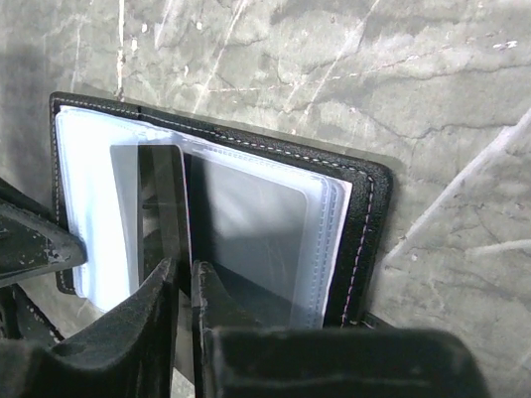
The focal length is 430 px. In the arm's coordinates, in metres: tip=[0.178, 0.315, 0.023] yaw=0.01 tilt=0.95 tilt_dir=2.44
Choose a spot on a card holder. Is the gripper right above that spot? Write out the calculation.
Card holder: at (366, 178)
Going straight down, the gripper lands at: (217, 260)
Offset right in the image ≈ 0.056 m
Offset up in the image ≈ 0.040 m
Image right, in the arm's axes = (cos(yaw), sin(yaw)) = (cos(0.01), sin(0.01)) = (1.000, 0.010)
Image up, in the arm's axes = (-sin(yaw), cos(yaw)) = (-0.010, 1.000)
Move = offset right × image right + offset up × image up = 0.056 × (1.000, 0.010) + 0.040 × (-0.010, 1.000) = (0.056, 0.041) m
New position = tip + move = (0.178, 0.315) + (0.056, 0.041) = (0.234, 0.356) m
Length of the move = √(0.056² + 0.041²) = 0.069 m
Lined up (within 0.02 m)? 0.069 ≥ 0.02, so no
